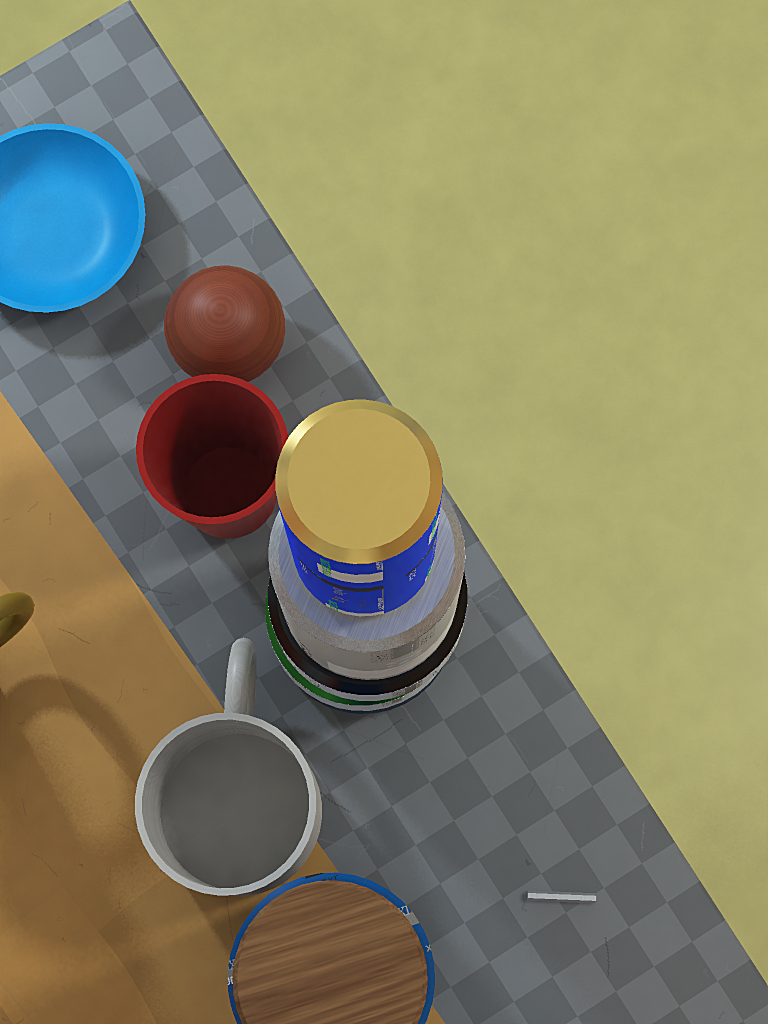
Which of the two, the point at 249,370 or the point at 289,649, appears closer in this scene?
the point at 289,649

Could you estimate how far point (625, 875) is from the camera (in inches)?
39.93

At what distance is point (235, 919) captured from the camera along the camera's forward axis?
1.011 metres

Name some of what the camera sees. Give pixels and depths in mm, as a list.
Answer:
- ball [224, 323]: 1004 mm
- bowl [64, 217]: 1067 mm

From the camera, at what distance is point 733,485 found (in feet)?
6.060

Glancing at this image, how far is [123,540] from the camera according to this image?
3.421 feet

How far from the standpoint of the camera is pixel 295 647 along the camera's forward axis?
928 mm

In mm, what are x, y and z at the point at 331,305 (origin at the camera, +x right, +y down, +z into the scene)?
(-45, -176, 1876)

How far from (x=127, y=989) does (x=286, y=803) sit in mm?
111

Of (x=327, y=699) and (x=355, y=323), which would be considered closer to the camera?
(x=327, y=699)

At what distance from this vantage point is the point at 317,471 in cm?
69.2

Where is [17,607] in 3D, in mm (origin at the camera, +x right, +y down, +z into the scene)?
(-162, 42, 972)

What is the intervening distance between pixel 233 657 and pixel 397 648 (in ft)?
0.517

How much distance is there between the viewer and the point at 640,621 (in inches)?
71.92

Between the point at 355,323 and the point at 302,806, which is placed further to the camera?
the point at 355,323

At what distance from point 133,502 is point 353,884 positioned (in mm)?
256

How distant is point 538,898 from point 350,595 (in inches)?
11.76

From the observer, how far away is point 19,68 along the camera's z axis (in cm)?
108.5
